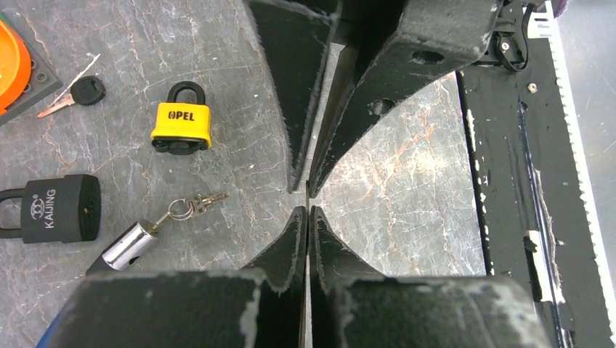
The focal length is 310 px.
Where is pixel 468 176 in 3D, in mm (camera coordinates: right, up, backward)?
(161, -2, -324)

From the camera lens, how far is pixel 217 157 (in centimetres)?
30.0

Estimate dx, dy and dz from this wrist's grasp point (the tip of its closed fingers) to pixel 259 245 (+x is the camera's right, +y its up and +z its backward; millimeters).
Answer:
(-47, -47, -141)

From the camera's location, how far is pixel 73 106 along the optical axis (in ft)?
0.966

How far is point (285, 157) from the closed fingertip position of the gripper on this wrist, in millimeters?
164

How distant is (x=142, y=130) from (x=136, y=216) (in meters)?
0.081

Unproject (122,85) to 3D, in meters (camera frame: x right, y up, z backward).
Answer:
(-0.185, 0.087, -0.303)

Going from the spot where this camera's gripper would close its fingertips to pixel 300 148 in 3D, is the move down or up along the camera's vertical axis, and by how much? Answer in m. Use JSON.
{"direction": "up", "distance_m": 0.030}

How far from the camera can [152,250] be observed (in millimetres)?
280

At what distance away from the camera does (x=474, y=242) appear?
12.30 inches

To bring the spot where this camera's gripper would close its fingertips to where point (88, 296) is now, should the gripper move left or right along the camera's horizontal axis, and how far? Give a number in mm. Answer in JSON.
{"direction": "left", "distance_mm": 21}

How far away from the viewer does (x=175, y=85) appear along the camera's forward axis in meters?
0.293

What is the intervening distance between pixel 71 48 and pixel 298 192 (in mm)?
262

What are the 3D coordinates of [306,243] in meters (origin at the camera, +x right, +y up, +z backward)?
(-0.002, -0.022, -0.102)

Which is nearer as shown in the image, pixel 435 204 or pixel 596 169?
pixel 435 204

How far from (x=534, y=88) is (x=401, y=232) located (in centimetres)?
22.2

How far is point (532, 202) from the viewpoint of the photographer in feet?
1.069

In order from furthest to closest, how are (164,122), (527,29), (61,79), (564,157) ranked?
1. (527,29)
2. (564,157)
3. (61,79)
4. (164,122)

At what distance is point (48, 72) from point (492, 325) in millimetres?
383

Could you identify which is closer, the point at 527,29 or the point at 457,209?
the point at 457,209

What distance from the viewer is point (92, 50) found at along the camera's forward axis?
0.306m

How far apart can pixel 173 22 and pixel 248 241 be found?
23.4cm

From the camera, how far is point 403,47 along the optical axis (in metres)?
0.075

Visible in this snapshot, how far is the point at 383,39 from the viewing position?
3.09 inches

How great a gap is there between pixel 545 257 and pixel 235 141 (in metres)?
0.332

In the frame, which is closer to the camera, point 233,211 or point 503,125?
point 233,211

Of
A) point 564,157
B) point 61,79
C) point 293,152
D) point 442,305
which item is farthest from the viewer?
point 564,157
